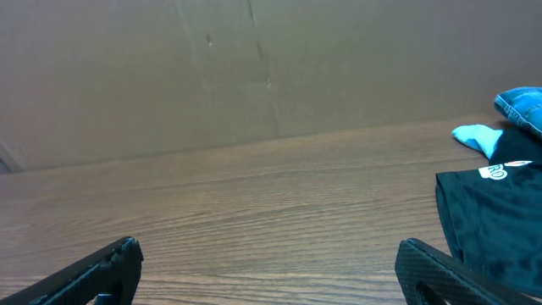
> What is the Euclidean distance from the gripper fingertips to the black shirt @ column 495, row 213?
approximately 0.332 m
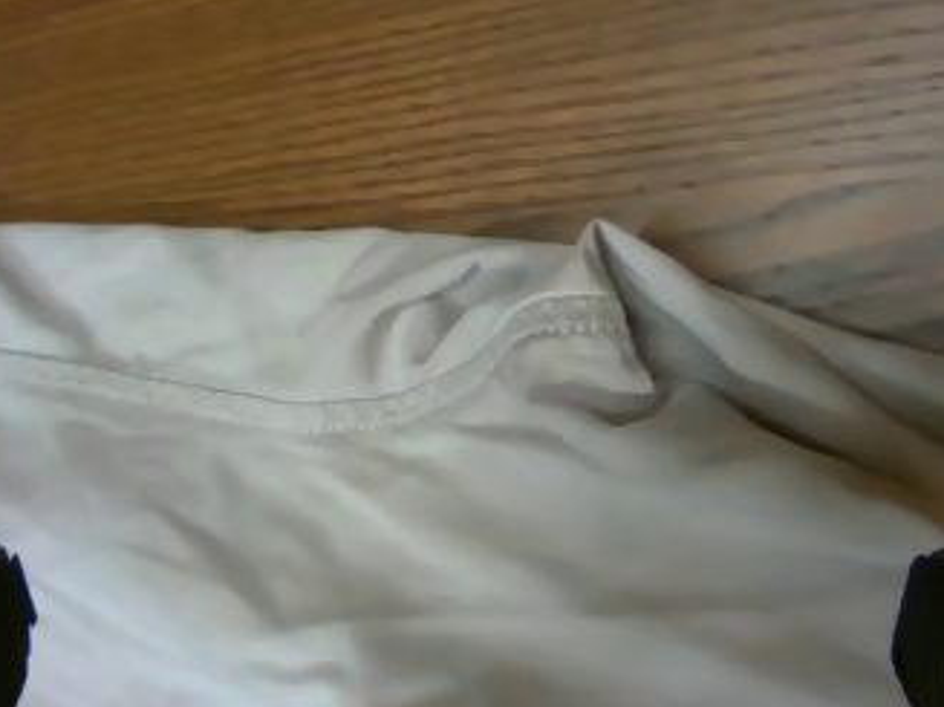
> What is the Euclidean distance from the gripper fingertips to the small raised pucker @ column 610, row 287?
approximately 0.117 m
